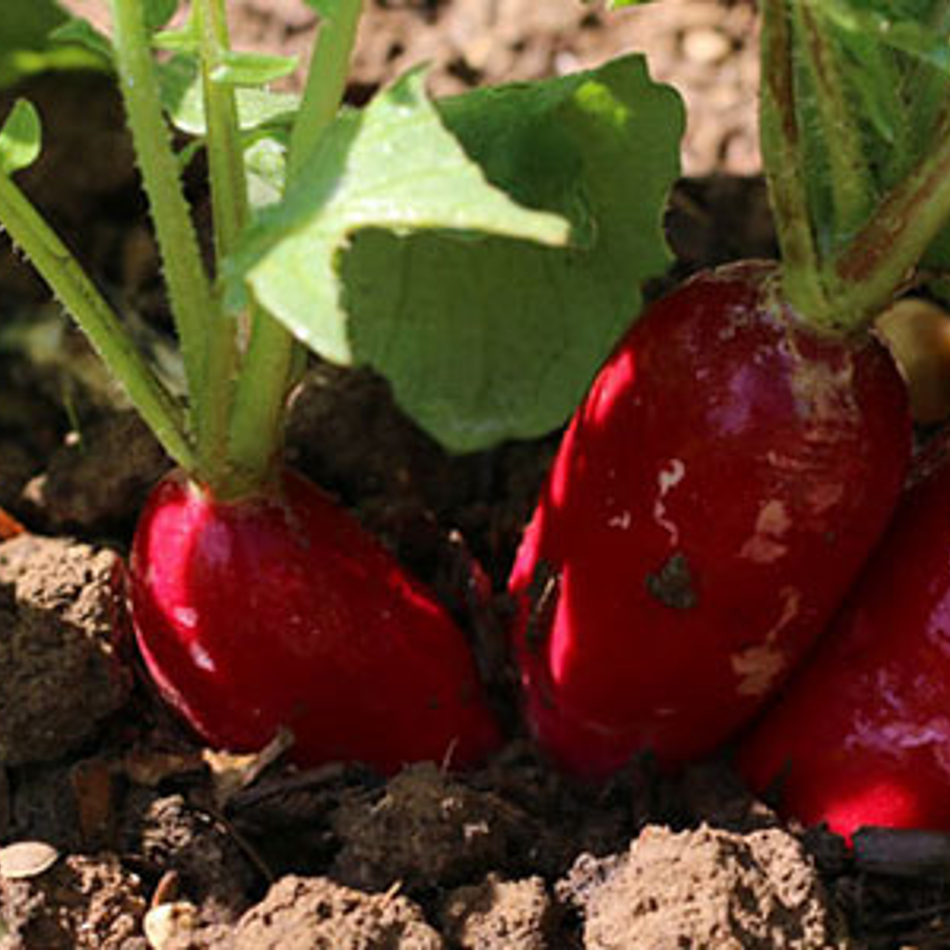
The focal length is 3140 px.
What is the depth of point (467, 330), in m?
0.267
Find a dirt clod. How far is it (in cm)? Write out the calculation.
Position in the image: (49, 653)
Edge pixels: (30, 761), (71, 543)
Size in the image = √((71 - 30)² + (761 - 543)²) = 222 px
Physical size ≈ 2.0 cm
Depth = focal length × physical size / size in the image = 3140 × 2.0 / 222 = 28.3 cm
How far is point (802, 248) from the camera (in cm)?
26.2
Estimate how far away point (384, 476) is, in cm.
31.4
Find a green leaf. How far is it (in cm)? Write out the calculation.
Position in the image: (517, 292)
Edge pixels: (419, 422), (644, 61)
Size in the image = √((644 - 419)² + (422 - 61)²) = 425 px
Physical size ≈ 3.6 cm
Depth = focal length × physical size / size in the image = 3140 × 3.6 / 425 = 26.6 cm
